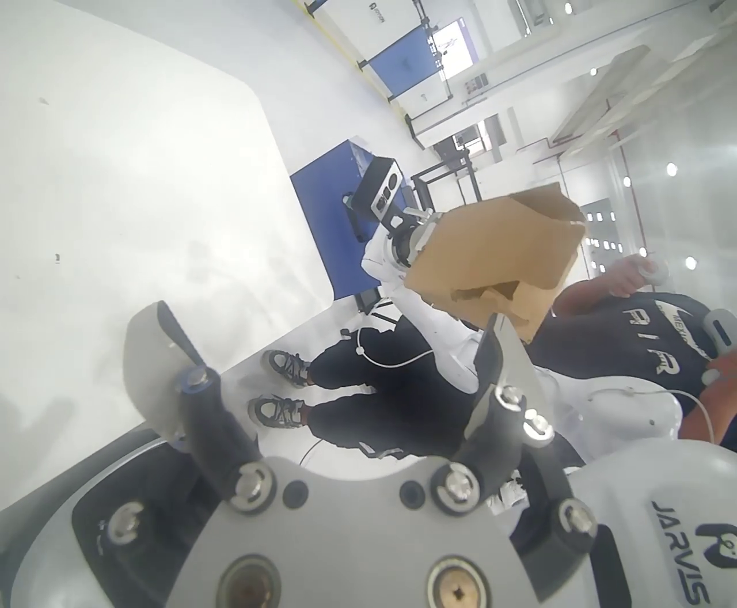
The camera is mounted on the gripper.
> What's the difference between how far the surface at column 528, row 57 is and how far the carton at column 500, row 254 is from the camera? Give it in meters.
About 4.20 m.
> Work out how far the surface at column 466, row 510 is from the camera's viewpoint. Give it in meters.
About 0.05 m.
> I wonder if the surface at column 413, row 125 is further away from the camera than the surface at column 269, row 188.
Yes.
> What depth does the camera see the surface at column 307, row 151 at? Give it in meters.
About 2.23 m.
